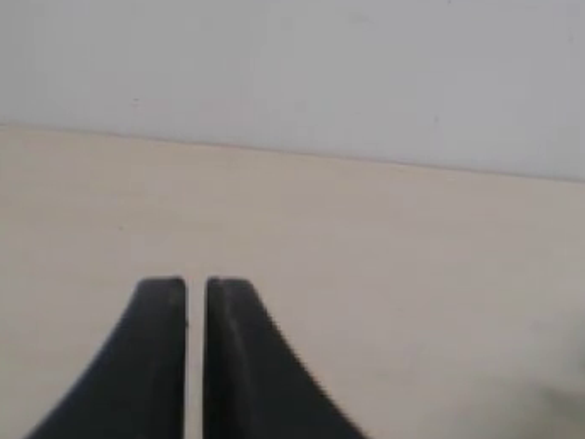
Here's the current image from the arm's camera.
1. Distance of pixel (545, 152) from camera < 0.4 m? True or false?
False
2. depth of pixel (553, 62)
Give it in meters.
Pixel (553, 62) sits 0.678 m from the camera.
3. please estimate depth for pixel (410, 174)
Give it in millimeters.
From the lens, pixel (410, 174) is about 711 mm away.
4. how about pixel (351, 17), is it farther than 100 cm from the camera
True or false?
False
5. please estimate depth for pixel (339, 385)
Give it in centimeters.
The camera sees pixel (339, 385) at a depth of 46.6 cm.
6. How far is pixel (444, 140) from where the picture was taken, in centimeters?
From the lens, pixel (444, 140) is about 71.3 cm away.
